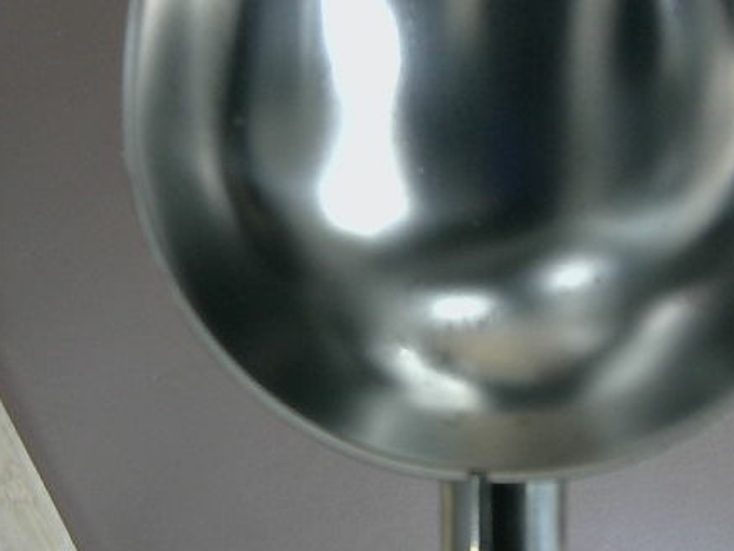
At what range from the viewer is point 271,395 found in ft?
0.43

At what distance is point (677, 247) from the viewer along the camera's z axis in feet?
0.51

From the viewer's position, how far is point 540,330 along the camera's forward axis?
15.3cm

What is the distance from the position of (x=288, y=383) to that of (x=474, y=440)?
0.03 meters

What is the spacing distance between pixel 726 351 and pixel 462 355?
0.05m

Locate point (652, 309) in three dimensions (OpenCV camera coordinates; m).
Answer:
(0.058, 0.007, 0.153)

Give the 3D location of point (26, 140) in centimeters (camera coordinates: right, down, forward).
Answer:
(-13.7, -5.4, 32.7)

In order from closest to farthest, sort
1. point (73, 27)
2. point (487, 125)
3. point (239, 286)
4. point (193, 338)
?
point (239, 286)
point (487, 125)
point (73, 27)
point (193, 338)

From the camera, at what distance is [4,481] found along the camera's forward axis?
0.34 meters

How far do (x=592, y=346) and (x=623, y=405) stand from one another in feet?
0.05

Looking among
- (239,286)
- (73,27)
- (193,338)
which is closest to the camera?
(239,286)

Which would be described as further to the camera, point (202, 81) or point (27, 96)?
point (27, 96)

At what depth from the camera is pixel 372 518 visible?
0.37 m

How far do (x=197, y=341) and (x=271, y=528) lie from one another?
0.10 metres

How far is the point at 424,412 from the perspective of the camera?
0.14 meters

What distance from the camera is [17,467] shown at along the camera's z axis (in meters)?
0.34

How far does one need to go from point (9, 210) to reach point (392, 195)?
232 mm

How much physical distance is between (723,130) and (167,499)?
0.29 meters

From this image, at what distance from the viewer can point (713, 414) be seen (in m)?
0.14

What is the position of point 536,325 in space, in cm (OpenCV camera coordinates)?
(3.4, 1.0, 15.3)

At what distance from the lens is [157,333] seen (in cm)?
34.5

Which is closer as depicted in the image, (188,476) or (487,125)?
(487,125)

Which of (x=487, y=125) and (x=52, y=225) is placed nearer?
(x=487, y=125)
